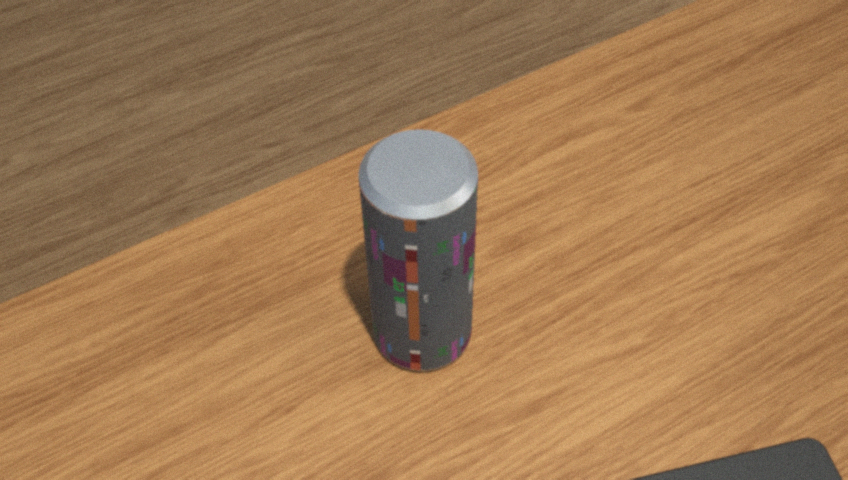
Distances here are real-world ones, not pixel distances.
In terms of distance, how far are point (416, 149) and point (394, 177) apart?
0.02 m

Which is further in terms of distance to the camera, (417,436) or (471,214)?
(417,436)

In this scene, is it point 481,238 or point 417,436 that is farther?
point 481,238

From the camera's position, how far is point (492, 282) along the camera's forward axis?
1.918ft

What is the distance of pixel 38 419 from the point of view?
53.5 centimetres

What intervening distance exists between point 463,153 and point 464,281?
69 millimetres

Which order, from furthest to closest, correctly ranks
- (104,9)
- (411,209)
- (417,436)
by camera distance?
(104,9) > (417,436) > (411,209)

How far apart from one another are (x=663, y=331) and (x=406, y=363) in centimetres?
14.1

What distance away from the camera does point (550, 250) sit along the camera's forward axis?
598 millimetres

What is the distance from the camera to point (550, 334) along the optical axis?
563 millimetres

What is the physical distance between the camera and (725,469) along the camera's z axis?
1.641ft

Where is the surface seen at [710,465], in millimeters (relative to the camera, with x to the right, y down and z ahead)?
(138, 109, 502)

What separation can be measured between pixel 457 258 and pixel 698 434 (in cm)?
15.9

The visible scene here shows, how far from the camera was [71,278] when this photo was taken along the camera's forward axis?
0.59 m

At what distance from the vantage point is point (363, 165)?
463mm

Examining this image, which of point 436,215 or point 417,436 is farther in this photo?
point 417,436

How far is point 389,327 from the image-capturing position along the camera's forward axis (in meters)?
0.52

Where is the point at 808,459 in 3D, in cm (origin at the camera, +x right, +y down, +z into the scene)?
(18.5, 10.6, 50.3)

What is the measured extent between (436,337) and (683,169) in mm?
210

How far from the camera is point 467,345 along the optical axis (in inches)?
21.82

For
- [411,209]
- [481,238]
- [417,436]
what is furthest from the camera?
[481,238]

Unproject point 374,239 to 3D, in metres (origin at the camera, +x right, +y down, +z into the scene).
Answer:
(-0.022, 0.000, 0.472)

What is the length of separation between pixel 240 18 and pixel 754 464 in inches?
58.26
